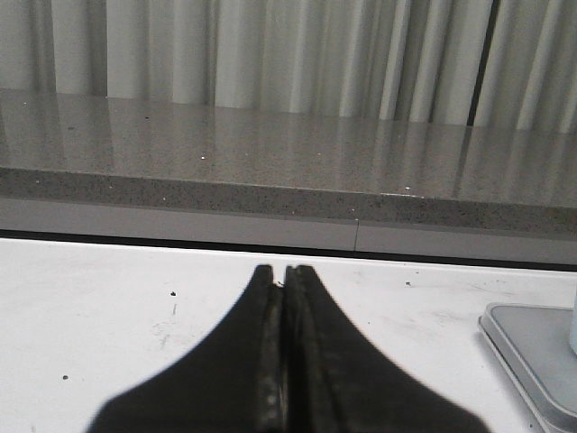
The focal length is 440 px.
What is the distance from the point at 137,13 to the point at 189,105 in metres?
0.244

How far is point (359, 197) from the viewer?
0.574 m

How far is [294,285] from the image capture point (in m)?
0.111

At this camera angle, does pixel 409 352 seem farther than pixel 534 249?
No

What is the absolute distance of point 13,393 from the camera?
33.9 cm

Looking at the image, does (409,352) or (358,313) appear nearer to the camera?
(409,352)

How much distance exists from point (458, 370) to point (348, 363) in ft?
1.264

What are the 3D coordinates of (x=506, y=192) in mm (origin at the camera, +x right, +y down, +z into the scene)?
(303, -5, 623)

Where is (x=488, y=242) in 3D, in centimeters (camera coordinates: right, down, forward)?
(26.9, 6.2, 60.1)

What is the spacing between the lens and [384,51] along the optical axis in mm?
1150

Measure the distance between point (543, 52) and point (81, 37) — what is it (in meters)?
1.146

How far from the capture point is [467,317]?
0.489 metres

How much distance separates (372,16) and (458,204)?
0.716 m

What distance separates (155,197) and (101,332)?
0.200 m

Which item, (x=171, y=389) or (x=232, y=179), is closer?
(x=171, y=389)

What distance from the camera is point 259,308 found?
96 mm

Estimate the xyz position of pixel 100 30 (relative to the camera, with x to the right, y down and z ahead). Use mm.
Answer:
(-469, -413, 1108)

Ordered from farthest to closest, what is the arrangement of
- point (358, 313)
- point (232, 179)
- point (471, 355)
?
1. point (232, 179)
2. point (358, 313)
3. point (471, 355)

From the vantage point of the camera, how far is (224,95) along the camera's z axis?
1.156 m

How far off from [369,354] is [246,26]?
1.130 m

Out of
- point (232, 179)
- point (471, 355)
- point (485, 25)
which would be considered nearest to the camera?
point (471, 355)

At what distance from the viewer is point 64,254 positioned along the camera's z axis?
552mm

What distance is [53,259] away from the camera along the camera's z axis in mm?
540
